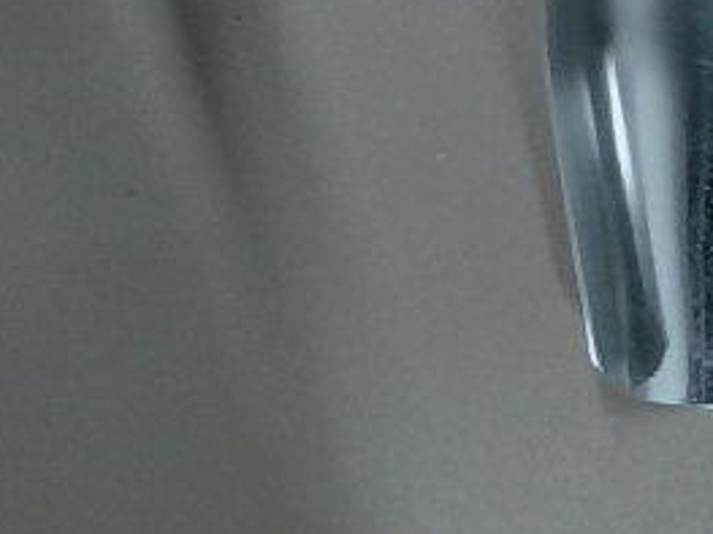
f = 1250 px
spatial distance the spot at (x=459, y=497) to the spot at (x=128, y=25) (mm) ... 142
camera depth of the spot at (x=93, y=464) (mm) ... 319
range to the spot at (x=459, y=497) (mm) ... 313
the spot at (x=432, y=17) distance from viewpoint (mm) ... 305
